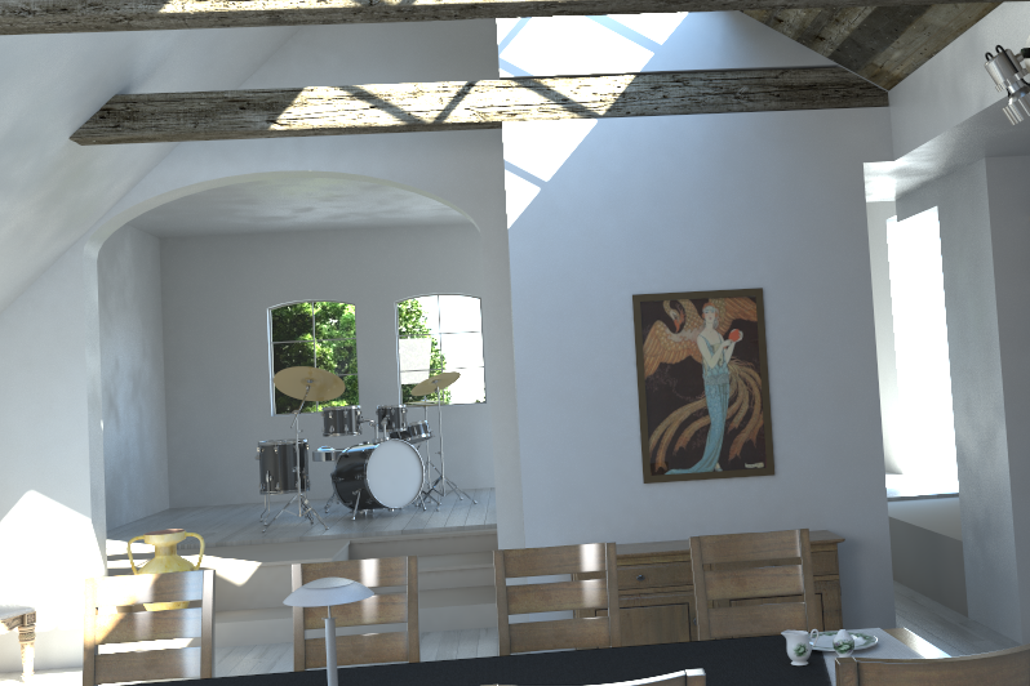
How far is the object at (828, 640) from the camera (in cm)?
359.9
